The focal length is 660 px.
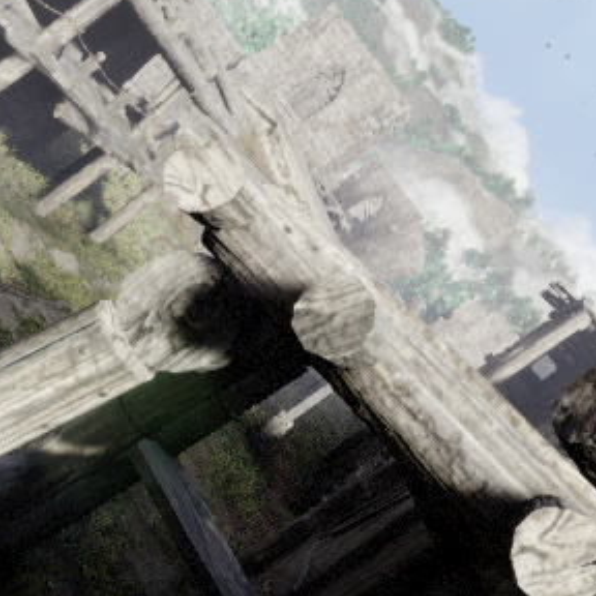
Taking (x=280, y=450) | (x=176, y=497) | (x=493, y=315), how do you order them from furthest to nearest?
1. (x=493, y=315)
2. (x=280, y=450)
3. (x=176, y=497)

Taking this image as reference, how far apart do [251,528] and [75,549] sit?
7.26 m

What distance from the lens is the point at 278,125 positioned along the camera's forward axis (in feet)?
13.4

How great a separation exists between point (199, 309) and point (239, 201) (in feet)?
2.14

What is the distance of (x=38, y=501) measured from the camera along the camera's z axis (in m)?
5.54

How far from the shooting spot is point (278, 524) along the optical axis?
18343 mm

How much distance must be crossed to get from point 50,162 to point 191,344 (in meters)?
18.3

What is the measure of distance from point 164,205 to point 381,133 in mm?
10011

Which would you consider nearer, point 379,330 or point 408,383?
point 379,330

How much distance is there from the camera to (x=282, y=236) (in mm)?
2916

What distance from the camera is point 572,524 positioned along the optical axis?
238 centimetres

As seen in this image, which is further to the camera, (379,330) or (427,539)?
(427,539)

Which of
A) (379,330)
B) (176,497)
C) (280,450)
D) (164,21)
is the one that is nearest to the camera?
(379,330)

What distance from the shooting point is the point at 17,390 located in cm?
303

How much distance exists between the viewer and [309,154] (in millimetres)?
27778

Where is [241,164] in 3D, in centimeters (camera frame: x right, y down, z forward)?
(-22, -55, 262)

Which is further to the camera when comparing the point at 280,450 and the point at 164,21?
the point at 280,450

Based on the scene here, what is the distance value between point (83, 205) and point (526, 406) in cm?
1637

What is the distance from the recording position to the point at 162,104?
52.4 feet

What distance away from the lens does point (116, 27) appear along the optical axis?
17275 mm

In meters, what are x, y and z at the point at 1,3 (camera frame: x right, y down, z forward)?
(-4.95, -4.94, 10.64)

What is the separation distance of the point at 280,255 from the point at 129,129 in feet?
47.6

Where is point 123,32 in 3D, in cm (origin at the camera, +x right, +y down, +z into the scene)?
(-445, -680, 1619)
